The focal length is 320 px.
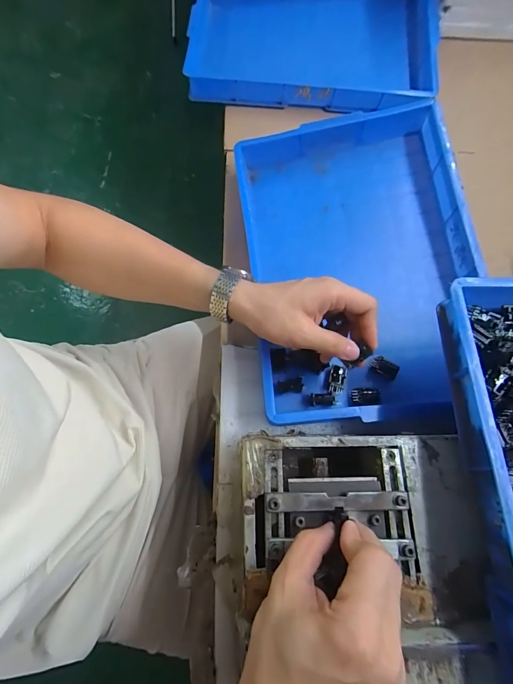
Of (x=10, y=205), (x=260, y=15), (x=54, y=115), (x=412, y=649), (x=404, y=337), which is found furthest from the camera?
(x=54, y=115)

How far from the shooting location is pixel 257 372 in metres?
0.40

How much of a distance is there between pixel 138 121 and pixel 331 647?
6.729 ft

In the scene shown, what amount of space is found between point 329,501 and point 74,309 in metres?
1.28

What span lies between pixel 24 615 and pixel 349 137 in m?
0.67

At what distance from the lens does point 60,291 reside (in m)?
1.26

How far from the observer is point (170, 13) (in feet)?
5.47

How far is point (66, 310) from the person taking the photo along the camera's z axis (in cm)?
126.0

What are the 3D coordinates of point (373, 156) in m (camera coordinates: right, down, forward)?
(0.171, -0.271, 0.474)

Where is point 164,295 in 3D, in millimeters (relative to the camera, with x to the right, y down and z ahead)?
(-102, -51, 359)

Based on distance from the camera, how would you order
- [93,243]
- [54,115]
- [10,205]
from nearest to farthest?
1. [10,205]
2. [93,243]
3. [54,115]

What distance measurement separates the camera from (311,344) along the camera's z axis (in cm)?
29.8

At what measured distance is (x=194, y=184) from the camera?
174.4 cm

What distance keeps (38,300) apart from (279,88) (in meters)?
1.16

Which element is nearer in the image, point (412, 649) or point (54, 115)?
point (412, 649)

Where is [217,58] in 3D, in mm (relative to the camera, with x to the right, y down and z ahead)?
(-92, -663, 759)

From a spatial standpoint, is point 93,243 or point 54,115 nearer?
point 93,243

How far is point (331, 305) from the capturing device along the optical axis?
0.991 ft

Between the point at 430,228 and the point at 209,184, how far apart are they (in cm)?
156.1

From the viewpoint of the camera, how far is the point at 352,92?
52.1 cm

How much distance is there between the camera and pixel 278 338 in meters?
0.30

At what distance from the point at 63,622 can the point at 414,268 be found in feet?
1.91
